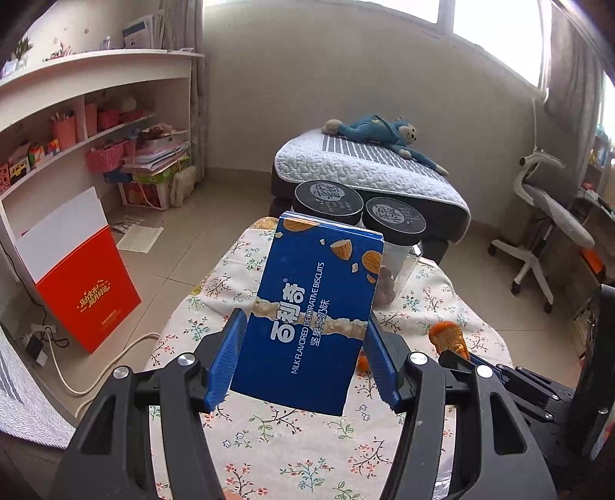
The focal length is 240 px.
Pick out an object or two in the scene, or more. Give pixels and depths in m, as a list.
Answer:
- blue biscuit box (311, 308): 0.104 m

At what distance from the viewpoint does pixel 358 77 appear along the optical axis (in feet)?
2.73

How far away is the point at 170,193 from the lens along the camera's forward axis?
96.8 centimetres

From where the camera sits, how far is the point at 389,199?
1.101 ft

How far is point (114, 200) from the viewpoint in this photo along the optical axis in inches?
37.20

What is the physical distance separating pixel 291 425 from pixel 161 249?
79.7cm

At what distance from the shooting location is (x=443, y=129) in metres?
0.90

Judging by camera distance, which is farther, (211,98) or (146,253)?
(211,98)

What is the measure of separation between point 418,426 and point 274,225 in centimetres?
49.1

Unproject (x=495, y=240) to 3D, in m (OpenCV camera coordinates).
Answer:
(1.118, -0.082, 1.042)

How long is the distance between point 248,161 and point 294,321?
1.22 m

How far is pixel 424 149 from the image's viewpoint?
0.99 meters

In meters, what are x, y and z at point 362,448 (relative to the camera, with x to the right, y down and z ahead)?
(0.069, 0.226, 0.202)

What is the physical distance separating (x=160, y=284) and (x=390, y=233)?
69.9 cm

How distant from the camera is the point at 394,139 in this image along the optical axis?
29.74 inches

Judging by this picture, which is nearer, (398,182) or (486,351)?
(486,351)

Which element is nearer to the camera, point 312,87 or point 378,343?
point 378,343

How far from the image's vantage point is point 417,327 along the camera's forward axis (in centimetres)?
33.9
